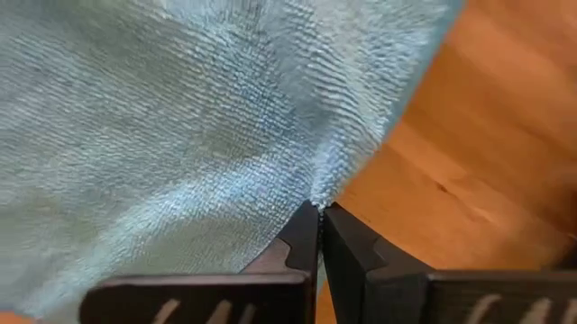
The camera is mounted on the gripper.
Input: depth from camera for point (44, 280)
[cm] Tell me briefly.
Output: 12.9 cm from the camera.
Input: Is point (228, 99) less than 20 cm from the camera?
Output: yes
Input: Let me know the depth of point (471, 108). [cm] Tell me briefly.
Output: About 11.4 cm.
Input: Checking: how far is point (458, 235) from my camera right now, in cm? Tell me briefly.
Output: I'd say 12.9 cm.
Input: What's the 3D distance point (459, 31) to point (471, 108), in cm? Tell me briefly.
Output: 3.0 cm or so.
